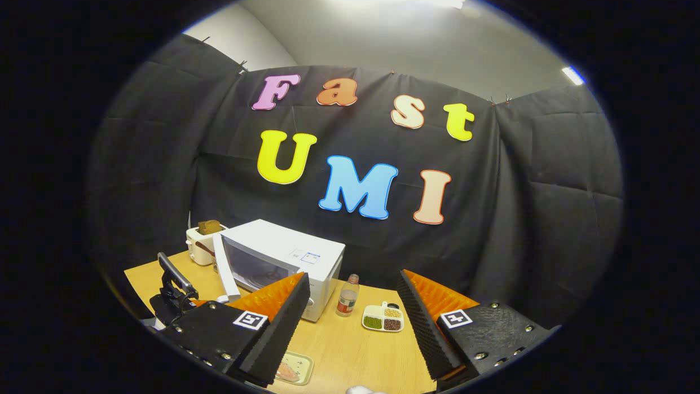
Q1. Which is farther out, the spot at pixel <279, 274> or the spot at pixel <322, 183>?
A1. Probably the spot at pixel <322, 183>.

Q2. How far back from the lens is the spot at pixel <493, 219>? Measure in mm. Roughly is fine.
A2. It's roughly 660 millimetres from the lens.

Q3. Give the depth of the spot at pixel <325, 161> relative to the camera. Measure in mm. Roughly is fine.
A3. 882 millimetres.

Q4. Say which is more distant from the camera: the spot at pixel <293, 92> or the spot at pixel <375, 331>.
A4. The spot at pixel <293, 92> is deeper.

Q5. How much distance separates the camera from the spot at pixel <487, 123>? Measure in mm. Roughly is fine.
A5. 767 millimetres.

